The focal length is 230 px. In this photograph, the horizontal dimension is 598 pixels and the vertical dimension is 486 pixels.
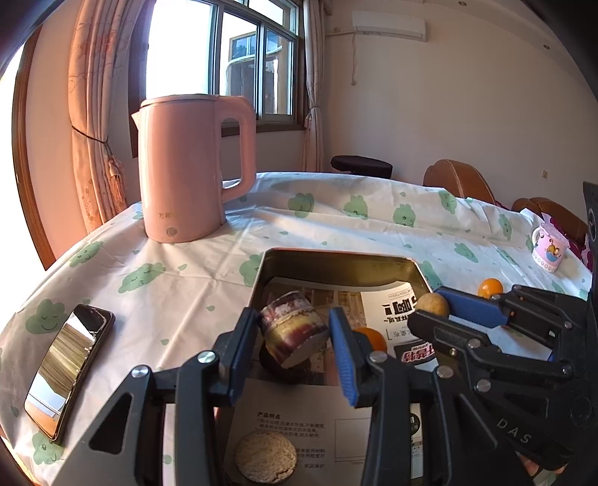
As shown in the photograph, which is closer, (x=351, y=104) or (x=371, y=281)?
(x=371, y=281)

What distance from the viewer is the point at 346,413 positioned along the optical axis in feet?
0.413

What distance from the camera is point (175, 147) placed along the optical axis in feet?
0.813

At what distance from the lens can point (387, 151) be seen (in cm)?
213.9

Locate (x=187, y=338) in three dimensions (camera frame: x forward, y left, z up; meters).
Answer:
(0.173, 0.090, -0.071)

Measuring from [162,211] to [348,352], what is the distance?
306mm

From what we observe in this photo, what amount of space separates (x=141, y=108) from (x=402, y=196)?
460mm

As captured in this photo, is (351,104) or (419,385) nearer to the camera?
(419,385)

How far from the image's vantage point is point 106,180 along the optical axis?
1.921ft

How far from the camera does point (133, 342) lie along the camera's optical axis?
160 millimetres

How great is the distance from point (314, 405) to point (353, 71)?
276.1cm

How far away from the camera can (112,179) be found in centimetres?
59.4

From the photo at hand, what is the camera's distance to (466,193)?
40.10 inches

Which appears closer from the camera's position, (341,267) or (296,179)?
(341,267)

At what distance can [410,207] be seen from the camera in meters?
0.377

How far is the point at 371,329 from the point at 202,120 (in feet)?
1.025

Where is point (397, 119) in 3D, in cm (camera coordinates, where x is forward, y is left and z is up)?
(190.1, -110.9, 143.7)

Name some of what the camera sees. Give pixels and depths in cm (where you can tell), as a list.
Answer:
- pale round slice (265,460)
- fruit (432,305): 12.0 cm
